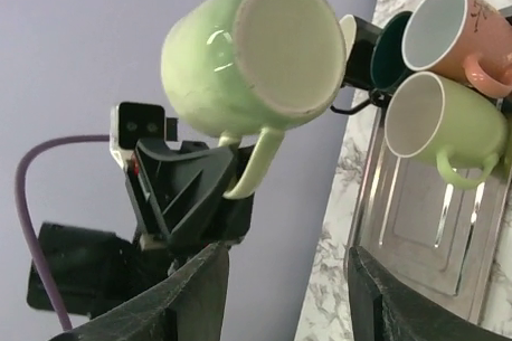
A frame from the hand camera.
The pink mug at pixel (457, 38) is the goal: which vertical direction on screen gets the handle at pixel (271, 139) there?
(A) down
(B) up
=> B
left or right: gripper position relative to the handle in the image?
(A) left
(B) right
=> B
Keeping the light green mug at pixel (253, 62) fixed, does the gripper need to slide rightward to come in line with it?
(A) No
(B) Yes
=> A
